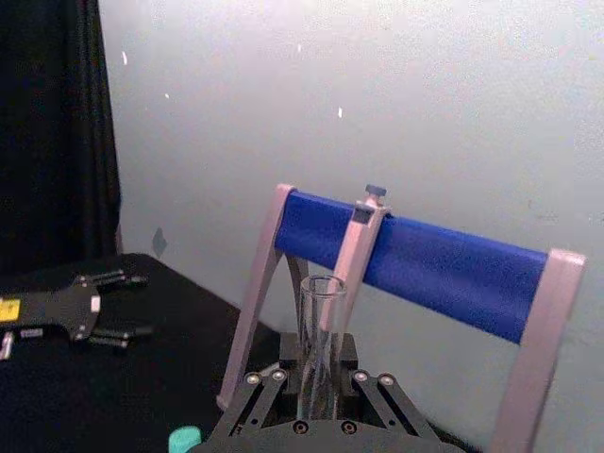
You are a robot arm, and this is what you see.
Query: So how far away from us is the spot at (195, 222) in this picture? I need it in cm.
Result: 75.8 centimeters
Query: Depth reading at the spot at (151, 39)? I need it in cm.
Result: 75.4 centimeters
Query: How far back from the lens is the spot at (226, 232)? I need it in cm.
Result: 69.9 centimeters
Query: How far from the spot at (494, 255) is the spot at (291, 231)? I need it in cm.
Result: 20.7 centimeters
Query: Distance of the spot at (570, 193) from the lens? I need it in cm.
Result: 33.5 centimeters
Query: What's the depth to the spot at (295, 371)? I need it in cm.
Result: 14.1 centimeters
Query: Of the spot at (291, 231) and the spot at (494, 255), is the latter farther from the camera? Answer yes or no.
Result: no
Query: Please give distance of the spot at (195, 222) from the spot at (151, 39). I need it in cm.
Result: 38.6 centimeters
